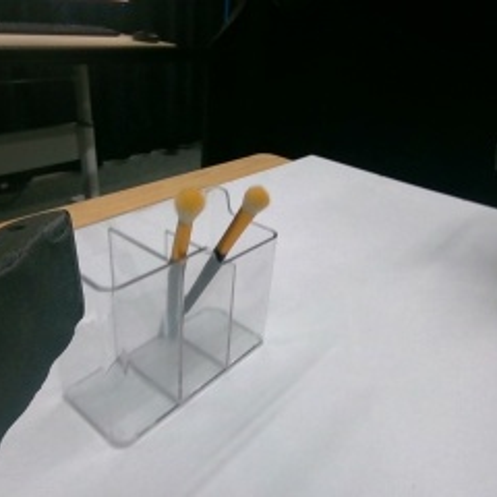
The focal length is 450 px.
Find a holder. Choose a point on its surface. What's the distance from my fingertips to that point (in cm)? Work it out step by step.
Where the fingertips would meet: at (300, 256), depth ≈ 11.2 cm
Holder: at (156, 346), depth ≈ 22.5 cm
Ahead = object depth - fingertip depth = 22.5 - 11.2 = 11.3 cm
Right of the fingertips ≈ -6.2 cm
Down from the fingertips ≈ 4.7 cm
Total distance = √(ahead² + right² + down²) = √(11.3² + (-6.2)² + 4.7²) = 13.7 cm
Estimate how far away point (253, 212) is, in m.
0.213
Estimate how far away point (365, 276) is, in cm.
42.1
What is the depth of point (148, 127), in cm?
257.3
